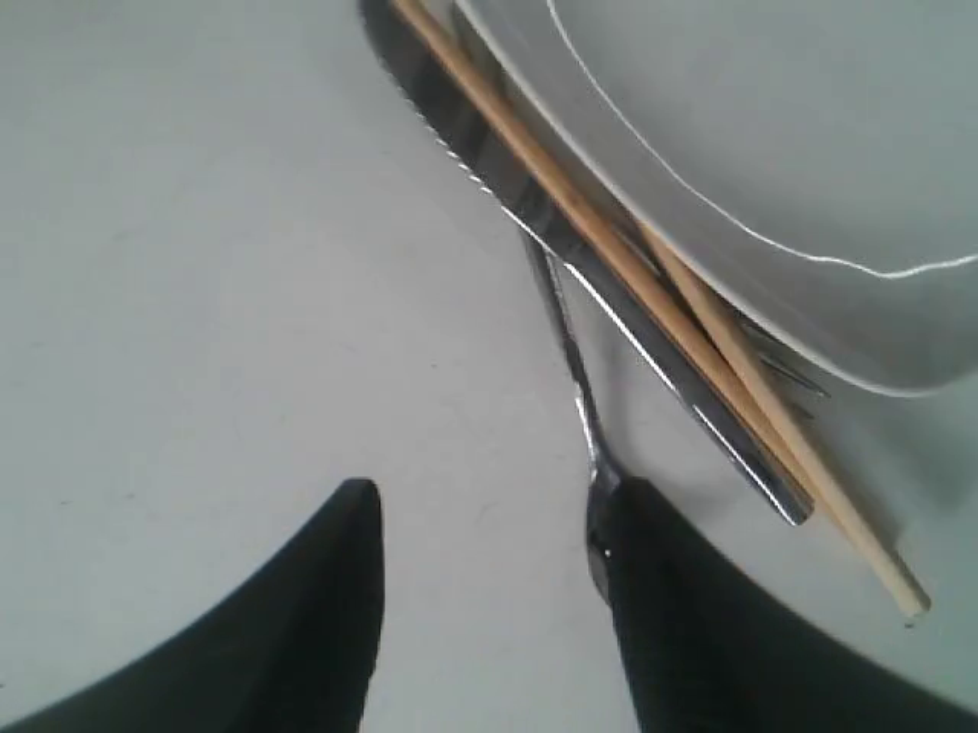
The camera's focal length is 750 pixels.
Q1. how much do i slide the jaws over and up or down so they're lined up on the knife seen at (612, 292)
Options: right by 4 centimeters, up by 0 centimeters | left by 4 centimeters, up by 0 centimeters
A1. right by 4 centimeters, up by 0 centimeters

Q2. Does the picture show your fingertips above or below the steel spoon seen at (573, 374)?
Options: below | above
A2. below

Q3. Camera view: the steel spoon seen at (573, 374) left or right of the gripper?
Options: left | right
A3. right

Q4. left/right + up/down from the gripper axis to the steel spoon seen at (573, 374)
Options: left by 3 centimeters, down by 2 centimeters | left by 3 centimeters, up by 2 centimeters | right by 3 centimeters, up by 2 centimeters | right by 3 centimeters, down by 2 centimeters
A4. right by 3 centimeters, down by 2 centimeters

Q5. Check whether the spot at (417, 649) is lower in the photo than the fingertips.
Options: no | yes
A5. yes

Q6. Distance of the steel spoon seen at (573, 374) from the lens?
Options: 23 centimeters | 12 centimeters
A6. 23 centimeters

